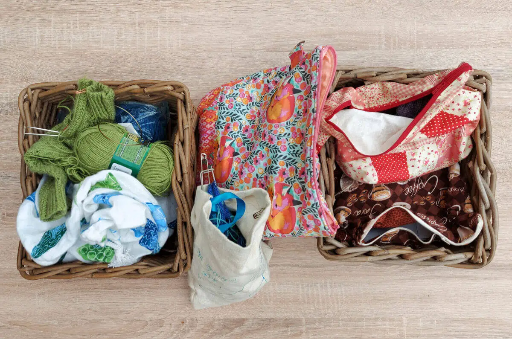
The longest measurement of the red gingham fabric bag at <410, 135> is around 10.5 in.
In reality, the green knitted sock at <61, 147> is 3.6 in wide.
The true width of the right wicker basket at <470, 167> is 10.7 in.
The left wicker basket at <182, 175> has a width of 10.6 in.
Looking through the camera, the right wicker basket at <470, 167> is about 29.0 in away.
